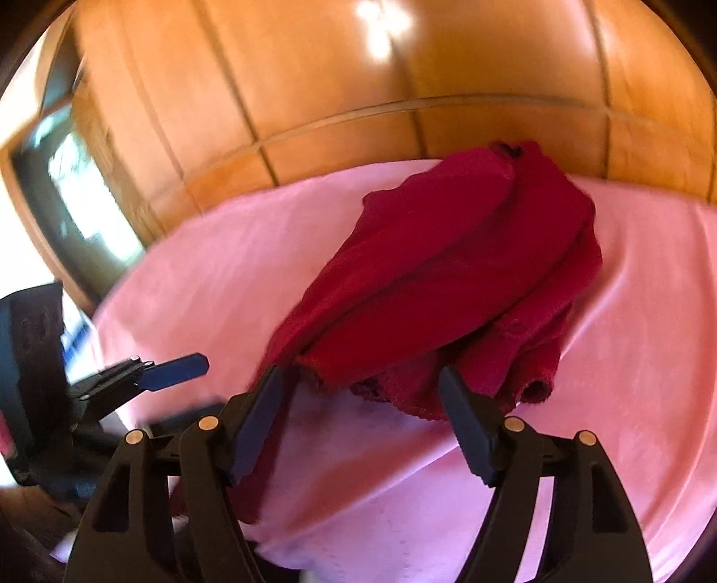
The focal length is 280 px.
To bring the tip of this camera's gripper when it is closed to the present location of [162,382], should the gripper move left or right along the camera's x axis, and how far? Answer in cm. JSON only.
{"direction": "left", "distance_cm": 10.9}

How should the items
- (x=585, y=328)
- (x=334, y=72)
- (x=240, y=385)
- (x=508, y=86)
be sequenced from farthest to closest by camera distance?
1. (x=334, y=72)
2. (x=508, y=86)
3. (x=240, y=385)
4. (x=585, y=328)

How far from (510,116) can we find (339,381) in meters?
0.529

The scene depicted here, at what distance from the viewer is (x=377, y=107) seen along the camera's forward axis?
0.447m

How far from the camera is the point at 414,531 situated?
114mm

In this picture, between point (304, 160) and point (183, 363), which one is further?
point (304, 160)

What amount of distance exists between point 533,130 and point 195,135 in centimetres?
82.1

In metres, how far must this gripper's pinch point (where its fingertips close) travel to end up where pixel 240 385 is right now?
0.154

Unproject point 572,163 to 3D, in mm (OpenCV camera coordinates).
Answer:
(423, -268, 362)

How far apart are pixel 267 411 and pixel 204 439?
0.032 m

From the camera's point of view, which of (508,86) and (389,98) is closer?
(508,86)

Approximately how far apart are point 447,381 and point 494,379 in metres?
0.059

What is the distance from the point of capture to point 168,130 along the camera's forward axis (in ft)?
1.826

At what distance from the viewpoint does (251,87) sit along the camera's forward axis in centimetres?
45.3

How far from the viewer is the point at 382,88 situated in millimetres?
411

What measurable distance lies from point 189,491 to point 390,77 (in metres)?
0.588

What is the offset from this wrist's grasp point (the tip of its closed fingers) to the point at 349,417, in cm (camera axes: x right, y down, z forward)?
(-0.6, 4.5, 4.9)

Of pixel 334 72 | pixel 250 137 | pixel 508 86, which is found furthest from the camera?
pixel 250 137

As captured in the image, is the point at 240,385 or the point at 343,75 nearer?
the point at 240,385

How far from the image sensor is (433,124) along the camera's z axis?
43.8 cm

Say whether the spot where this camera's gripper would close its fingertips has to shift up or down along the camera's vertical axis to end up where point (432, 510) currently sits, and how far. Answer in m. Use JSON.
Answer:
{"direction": "down", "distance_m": 0.086}

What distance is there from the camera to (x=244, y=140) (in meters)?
0.564

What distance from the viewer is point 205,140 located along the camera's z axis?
0.576 meters

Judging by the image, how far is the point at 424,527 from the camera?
115 mm

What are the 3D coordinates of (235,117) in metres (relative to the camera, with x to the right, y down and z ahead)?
(-0.300, -0.449, 0.517)

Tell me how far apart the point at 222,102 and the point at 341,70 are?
316 mm

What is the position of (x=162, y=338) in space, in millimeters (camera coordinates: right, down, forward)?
(-276, 55, 315)
